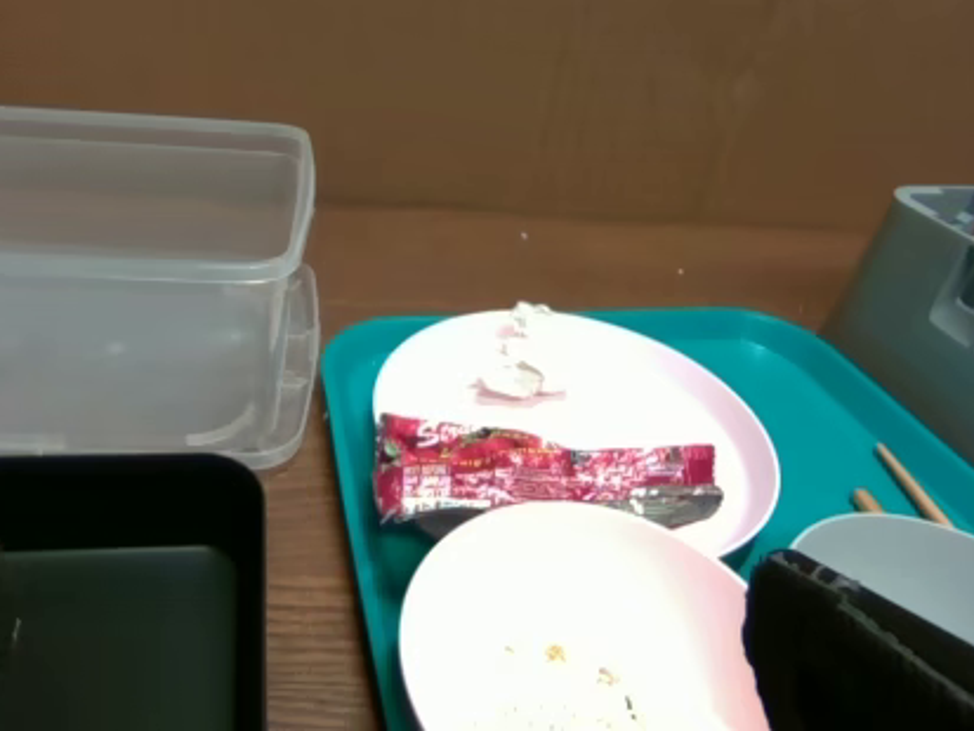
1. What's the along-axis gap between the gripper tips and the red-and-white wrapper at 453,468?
Around 0.166 m
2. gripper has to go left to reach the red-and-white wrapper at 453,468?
No
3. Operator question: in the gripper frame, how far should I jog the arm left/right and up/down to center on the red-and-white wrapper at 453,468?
0.027 m right / 0.111 m down
